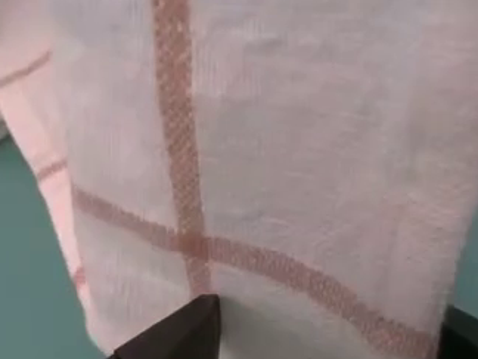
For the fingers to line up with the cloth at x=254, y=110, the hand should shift 13 mm to the left.
